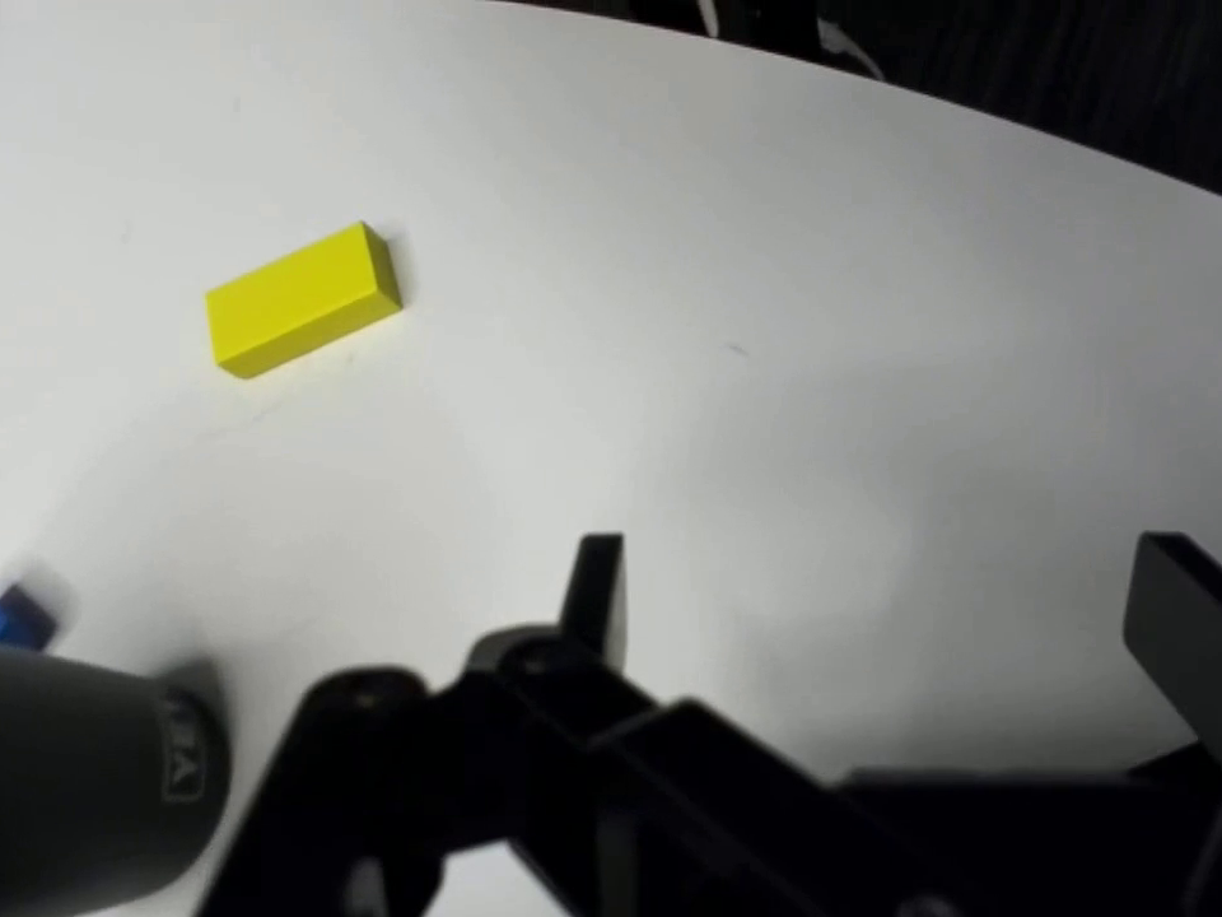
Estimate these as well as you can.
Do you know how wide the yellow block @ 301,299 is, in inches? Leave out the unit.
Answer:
1.2
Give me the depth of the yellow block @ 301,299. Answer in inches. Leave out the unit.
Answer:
11.5
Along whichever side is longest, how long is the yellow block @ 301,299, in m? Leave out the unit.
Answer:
0.063
